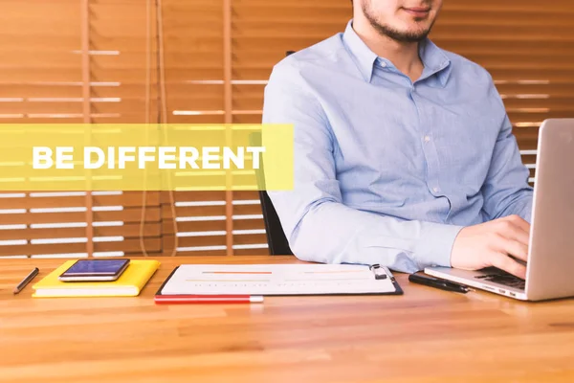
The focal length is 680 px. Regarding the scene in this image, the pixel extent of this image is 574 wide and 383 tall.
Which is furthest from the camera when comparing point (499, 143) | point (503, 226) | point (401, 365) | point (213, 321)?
point (499, 143)

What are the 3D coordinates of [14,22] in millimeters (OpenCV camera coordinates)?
(-966, -599, 2404)

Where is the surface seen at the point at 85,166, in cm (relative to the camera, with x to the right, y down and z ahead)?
(-74, -9, 249)

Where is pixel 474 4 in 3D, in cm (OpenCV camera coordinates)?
(75, -75, 272)

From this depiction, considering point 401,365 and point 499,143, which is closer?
point 401,365

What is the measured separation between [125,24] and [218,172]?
2.10 ft

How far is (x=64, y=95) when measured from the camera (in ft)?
8.10

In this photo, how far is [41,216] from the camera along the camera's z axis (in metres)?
2.50

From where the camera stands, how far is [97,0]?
8.00 feet

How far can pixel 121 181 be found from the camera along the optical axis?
2523mm

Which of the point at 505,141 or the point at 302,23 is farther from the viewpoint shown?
the point at 302,23

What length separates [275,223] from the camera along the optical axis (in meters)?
1.59

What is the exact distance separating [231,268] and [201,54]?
1.57 metres

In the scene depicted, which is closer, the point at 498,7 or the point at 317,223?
the point at 317,223

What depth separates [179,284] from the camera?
1012 millimetres

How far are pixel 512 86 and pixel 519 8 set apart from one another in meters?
0.32

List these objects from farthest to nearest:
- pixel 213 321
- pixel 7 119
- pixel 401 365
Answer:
pixel 7 119 → pixel 213 321 → pixel 401 365

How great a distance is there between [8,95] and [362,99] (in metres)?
1.46

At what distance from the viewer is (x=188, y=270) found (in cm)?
112

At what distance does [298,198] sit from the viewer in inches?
53.6

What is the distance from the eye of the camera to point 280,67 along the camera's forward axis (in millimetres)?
1613

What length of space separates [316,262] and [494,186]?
0.65m

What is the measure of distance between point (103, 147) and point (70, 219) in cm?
29
